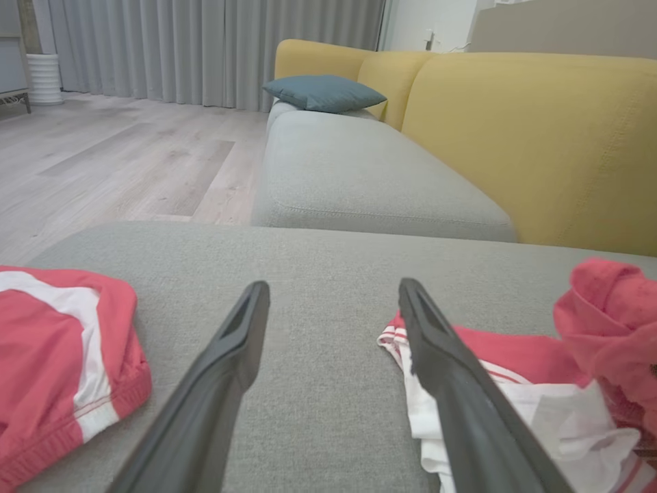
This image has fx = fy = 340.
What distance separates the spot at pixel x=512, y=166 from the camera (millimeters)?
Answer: about 804mm
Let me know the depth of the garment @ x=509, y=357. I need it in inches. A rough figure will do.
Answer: about 10in
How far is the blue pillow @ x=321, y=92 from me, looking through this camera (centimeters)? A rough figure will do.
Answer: about 162cm
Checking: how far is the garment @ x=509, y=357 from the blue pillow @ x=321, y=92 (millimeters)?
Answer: about 1600mm
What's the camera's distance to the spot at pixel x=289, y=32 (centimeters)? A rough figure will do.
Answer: about 327cm
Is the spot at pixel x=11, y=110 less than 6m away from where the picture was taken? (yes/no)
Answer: yes
